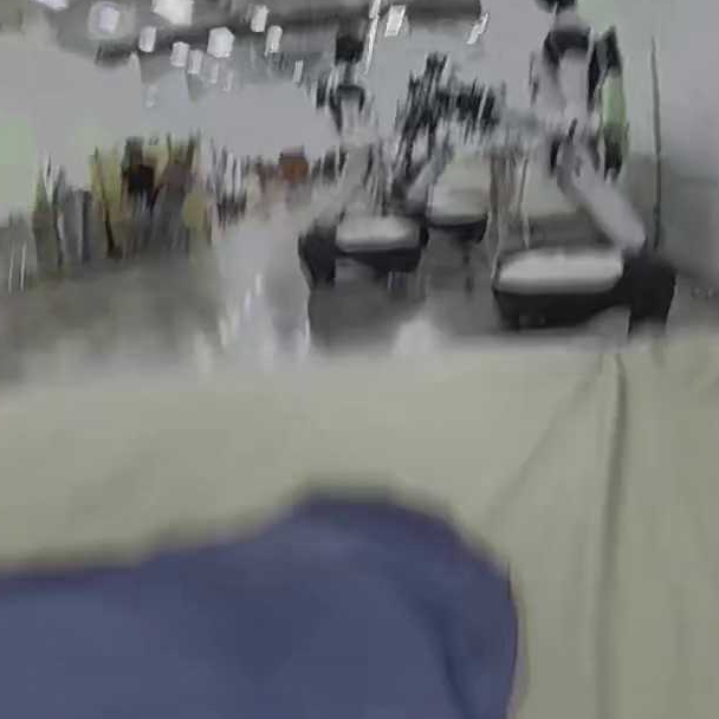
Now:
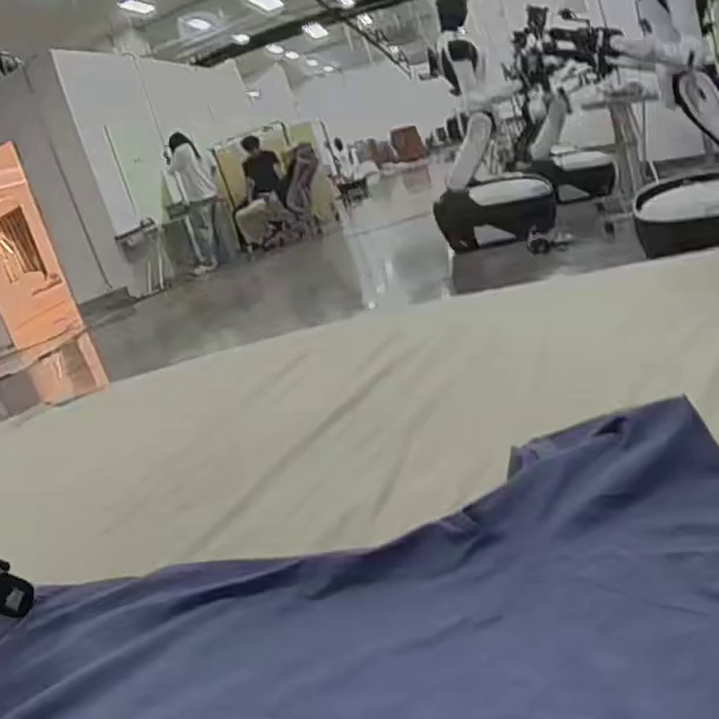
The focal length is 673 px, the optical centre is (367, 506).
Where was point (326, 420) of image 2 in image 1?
[93, 498]
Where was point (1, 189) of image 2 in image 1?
out of view
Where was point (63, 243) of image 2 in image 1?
out of view
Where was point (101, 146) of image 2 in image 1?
out of view
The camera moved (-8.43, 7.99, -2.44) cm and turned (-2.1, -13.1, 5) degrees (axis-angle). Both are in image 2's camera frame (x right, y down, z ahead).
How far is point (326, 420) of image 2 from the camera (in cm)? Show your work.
Same point in image 1: (93, 498)
Lens distortion: too large to triangulate
Depth ≈ 74.7 cm
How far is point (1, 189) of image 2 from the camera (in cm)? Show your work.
Same point in image 1: out of view, so can't triangulate
Depth ≈ 666.9 cm
